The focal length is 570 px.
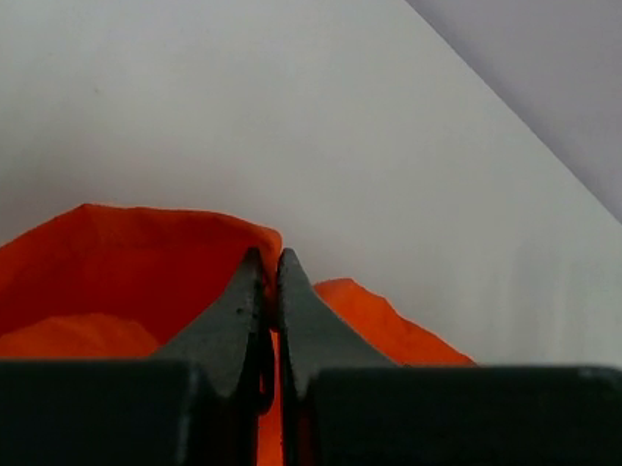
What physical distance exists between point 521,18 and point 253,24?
25.6 centimetres

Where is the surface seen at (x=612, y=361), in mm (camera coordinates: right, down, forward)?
(350, 149, 690)

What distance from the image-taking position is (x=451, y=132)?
1.629 feet

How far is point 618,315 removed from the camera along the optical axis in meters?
0.717

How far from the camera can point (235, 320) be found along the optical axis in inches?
3.86

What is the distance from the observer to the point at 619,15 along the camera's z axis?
1.497 feet

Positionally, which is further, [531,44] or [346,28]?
[531,44]

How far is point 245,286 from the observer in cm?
11.7

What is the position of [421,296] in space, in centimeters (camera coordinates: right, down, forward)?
(8.4, 4.8, 44.6)

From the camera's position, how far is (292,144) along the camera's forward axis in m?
0.367

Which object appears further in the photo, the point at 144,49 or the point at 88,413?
the point at 144,49

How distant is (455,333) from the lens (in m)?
0.472

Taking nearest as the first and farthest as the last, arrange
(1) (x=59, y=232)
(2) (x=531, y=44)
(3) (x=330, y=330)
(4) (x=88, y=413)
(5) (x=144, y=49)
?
(4) (x=88, y=413), (3) (x=330, y=330), (1) (x=59, y=232), (5) (x=144, y=49), (2) (x=531, y=44)

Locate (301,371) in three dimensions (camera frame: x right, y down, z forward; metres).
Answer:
(-0.001, 0.018, 0.076)

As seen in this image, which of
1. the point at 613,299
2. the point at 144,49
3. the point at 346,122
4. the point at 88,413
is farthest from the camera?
the point at 613,299

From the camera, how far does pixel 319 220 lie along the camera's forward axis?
14.83 inches

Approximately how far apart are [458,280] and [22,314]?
13.77 inches

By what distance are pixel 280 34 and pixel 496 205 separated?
0.912 ft

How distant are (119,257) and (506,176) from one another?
0.417 metres

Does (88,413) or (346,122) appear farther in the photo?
(346,122)

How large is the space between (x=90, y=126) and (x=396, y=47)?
27.3 centimetres

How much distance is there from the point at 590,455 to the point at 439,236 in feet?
1.462

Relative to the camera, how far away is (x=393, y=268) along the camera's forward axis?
0.425 metres
